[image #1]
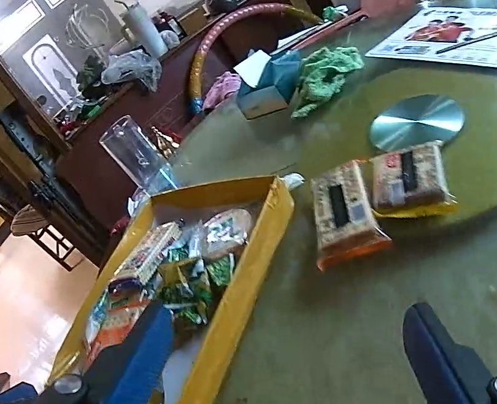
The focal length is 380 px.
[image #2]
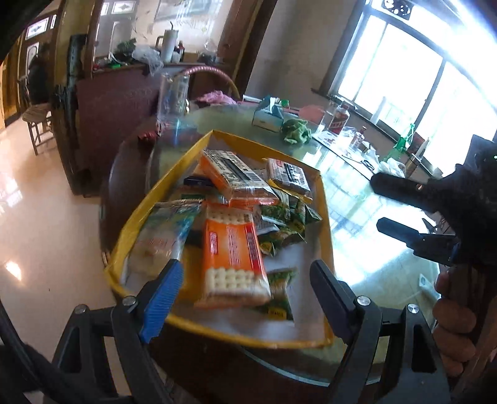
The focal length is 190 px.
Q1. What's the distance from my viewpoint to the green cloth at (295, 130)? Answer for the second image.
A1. approximately 1.7 ft

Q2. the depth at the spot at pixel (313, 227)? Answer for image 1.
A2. approximately 1.3 ft

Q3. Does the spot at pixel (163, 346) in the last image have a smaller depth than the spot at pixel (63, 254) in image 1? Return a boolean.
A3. true

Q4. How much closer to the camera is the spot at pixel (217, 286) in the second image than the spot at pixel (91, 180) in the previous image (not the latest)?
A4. 4.2 ft

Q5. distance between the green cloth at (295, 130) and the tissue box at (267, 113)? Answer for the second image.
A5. approximately 0.3 ft

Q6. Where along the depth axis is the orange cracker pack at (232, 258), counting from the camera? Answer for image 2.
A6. approximately 0.6 ft

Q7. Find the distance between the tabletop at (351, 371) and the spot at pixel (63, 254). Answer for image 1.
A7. approximately 9.5 ft

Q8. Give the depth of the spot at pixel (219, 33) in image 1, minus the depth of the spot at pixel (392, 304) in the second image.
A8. 4.2 ft

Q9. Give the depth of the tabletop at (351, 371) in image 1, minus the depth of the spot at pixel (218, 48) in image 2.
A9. -3.3 ft

